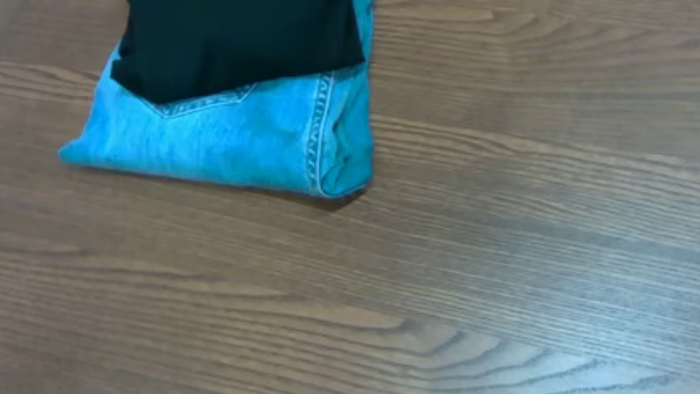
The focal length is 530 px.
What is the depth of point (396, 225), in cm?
40.6
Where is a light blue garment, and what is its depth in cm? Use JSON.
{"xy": [275, 134], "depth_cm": 40.2}
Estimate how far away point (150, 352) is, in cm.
39.0
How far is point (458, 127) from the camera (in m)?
0.430
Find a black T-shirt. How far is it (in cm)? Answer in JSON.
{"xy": [243, 20], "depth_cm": 39.0}
